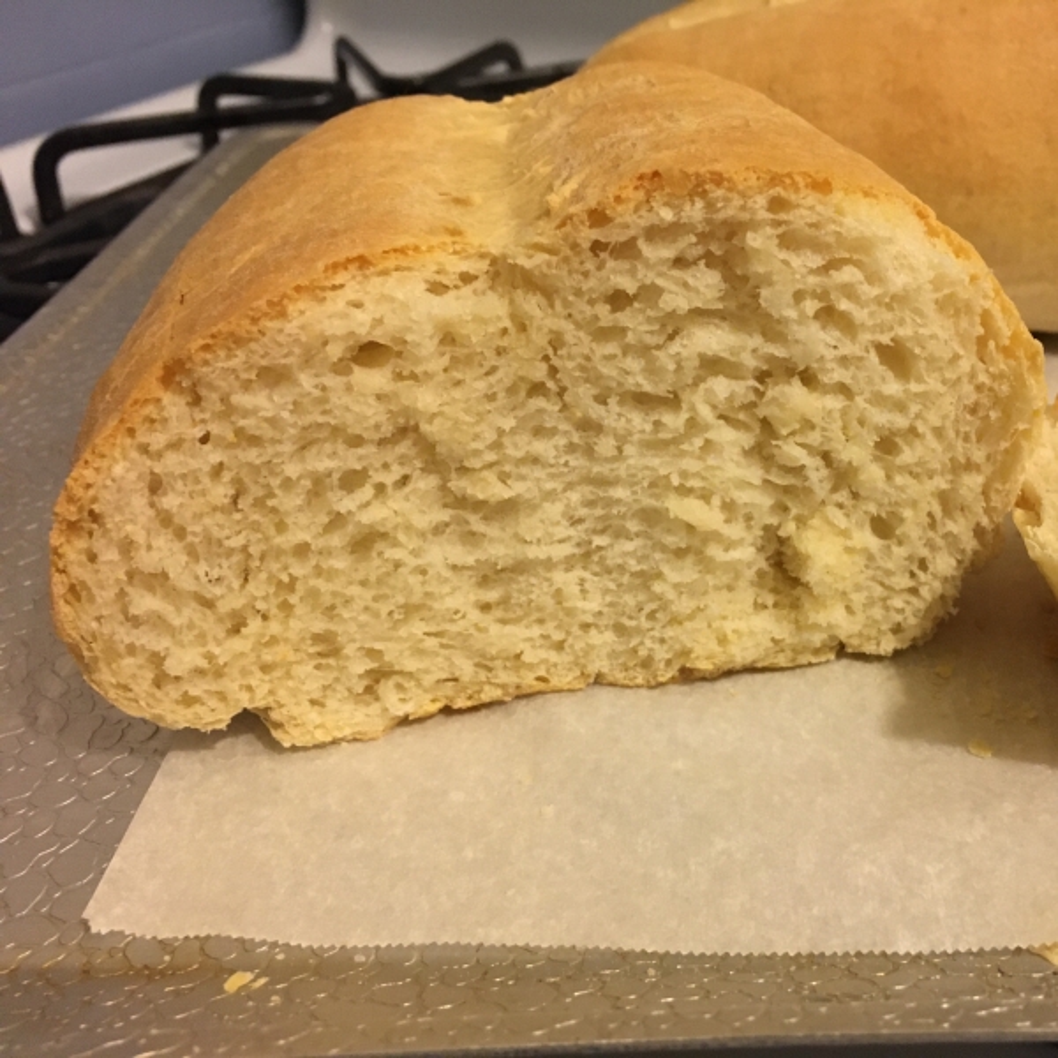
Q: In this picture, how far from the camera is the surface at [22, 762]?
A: 21.4 centimeters
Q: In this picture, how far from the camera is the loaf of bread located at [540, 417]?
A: 20.2 centimeters
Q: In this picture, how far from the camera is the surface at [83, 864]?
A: 20.3 centimeters
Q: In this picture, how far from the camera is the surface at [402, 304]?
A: 19.0 centimeters
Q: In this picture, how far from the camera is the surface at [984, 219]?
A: 25.7 centimeters
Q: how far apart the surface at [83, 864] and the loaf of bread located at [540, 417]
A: 8.5 centimeters
